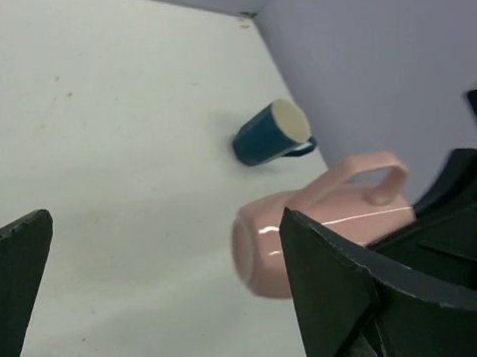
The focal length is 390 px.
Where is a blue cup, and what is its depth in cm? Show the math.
Pixel: (275, 134)
Endpoints: (234, 148), (308, 121)
Apparent span = sqrt((308 - 234)^2 + (148 - 121)^2) = 79 px
Actual span ≈ 12.8 cm
Depth = focal length * actual span / apparent span = 390 * 12.8 / 79 = 63.2 cm
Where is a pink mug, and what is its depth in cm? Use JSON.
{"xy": [362, 211], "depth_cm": 25.3}
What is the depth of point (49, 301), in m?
0.402
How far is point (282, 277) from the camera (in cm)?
25.3
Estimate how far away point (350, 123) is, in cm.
83.6
